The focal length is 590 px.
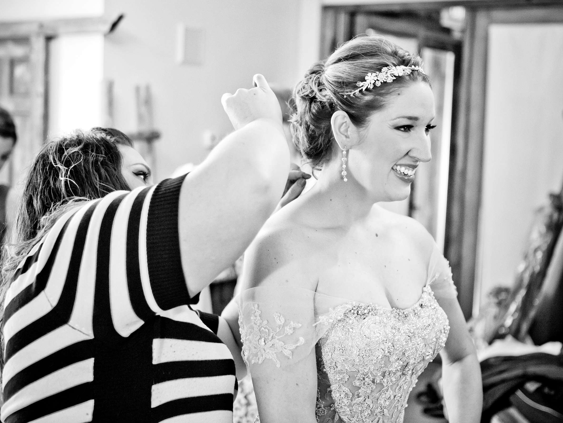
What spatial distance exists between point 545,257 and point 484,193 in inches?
27.4

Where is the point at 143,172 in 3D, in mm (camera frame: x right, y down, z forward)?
(-254, -71, 1085)

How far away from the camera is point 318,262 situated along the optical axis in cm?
141

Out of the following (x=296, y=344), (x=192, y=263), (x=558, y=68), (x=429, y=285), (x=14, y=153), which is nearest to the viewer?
(x=192, y=263)

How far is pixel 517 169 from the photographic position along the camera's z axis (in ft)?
13.6

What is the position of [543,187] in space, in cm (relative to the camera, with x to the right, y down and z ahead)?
(182, -16, 402)

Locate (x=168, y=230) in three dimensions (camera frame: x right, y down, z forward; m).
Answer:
(-0.14, 0.02, 0.72)

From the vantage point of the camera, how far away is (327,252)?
1439 millimetres

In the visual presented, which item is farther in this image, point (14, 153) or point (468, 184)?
point (468, 184)

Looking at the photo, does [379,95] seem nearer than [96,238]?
No

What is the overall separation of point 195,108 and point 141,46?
57 centimetres

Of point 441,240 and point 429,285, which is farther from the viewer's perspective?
point 441,240

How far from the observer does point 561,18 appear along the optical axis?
3.98 metres

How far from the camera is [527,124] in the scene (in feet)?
13.5

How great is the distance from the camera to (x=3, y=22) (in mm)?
3197

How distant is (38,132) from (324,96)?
209cm

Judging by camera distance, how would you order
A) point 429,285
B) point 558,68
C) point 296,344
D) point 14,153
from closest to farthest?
1. point 296,344
2. point 429,285
3. point 14,153
4. point 558,68

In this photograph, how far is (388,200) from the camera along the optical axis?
1.44m

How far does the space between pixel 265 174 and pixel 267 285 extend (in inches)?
25.4

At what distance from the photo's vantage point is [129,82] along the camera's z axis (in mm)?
3124

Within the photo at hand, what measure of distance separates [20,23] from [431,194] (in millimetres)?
3135

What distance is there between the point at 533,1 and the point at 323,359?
356 cm

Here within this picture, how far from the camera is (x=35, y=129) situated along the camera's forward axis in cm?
308
